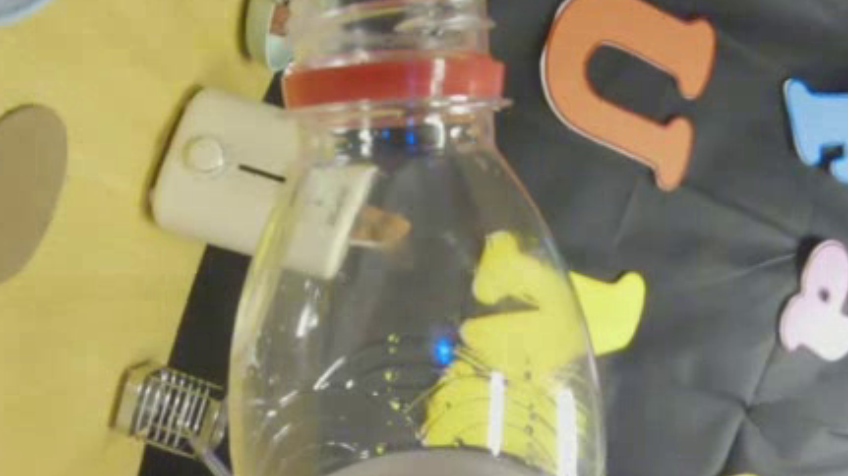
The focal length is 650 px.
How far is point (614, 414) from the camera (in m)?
0.99
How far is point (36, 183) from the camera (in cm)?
29.9
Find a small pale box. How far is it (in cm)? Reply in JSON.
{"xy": [219, 168], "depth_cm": 46.0}
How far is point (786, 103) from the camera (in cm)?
106.3
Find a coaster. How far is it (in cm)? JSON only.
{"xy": [8, 195], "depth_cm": 27.4}
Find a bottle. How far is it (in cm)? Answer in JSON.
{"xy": [414, 392], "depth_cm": 8.6}
